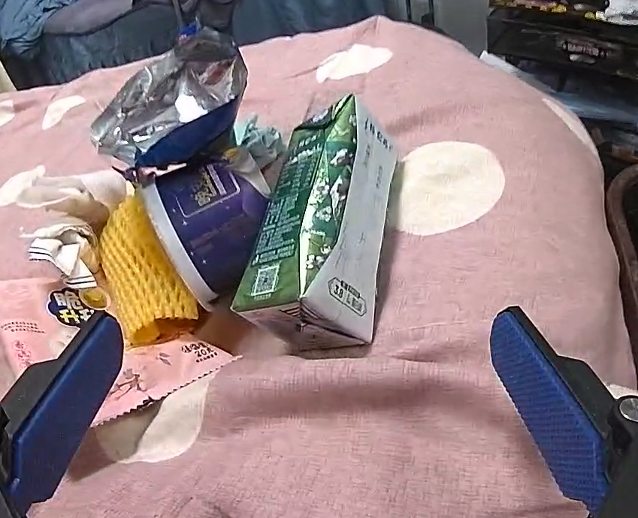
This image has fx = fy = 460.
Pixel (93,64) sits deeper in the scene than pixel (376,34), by 0.96 metres.
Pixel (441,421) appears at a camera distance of 0.14 metres.
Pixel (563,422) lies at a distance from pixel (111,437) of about 0.17 metres.
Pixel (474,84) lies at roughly 0.30 metres from the camera.
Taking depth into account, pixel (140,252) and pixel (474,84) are 0.25 metres apart.
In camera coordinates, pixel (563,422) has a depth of 0.08 metres.
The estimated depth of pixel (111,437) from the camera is 0.18 metres.
